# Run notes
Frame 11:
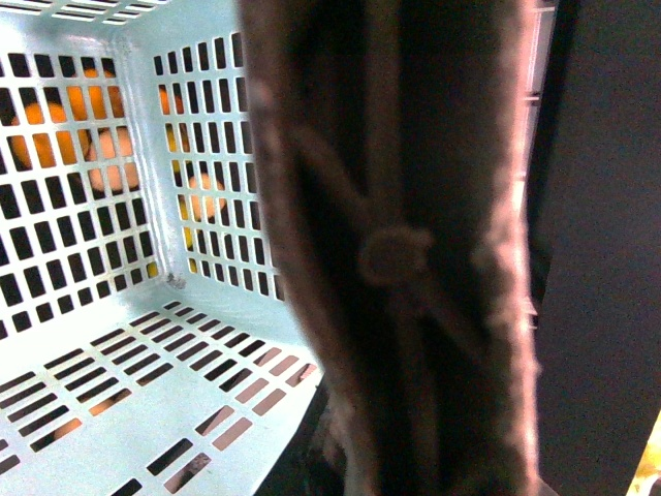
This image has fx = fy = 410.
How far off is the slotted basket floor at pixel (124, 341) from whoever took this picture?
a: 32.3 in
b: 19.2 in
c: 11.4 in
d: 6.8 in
c
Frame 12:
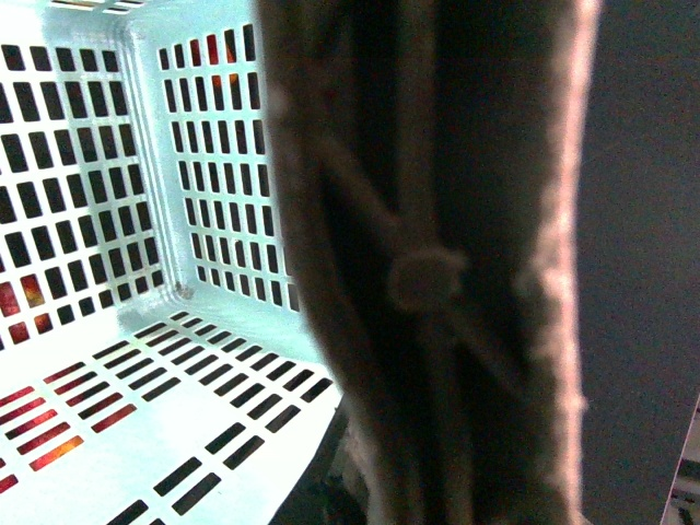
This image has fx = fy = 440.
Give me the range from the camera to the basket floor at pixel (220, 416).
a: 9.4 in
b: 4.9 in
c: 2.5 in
a
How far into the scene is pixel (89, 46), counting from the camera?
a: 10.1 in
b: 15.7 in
a
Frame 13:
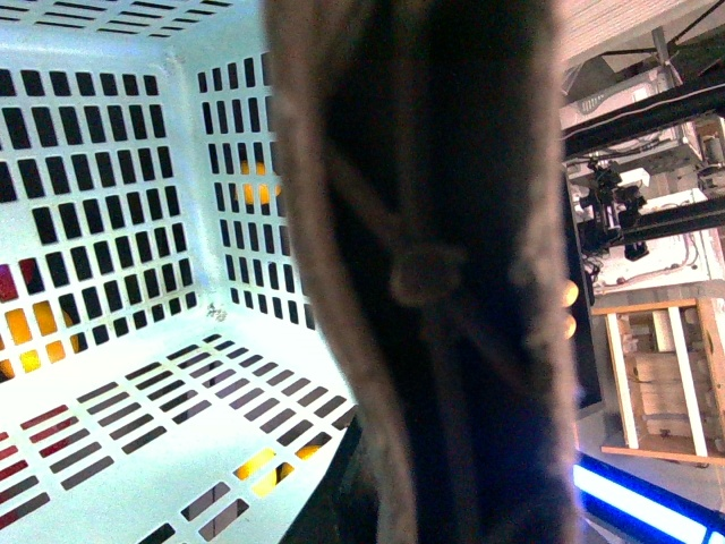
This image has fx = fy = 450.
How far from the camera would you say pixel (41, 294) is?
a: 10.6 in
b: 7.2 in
a
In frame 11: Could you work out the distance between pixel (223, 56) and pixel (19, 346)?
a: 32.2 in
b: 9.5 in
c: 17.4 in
b
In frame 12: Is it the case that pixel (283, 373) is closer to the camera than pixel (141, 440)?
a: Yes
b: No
b
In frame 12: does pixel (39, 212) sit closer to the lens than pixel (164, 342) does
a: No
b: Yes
b
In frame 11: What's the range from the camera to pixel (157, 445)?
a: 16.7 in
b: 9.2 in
b
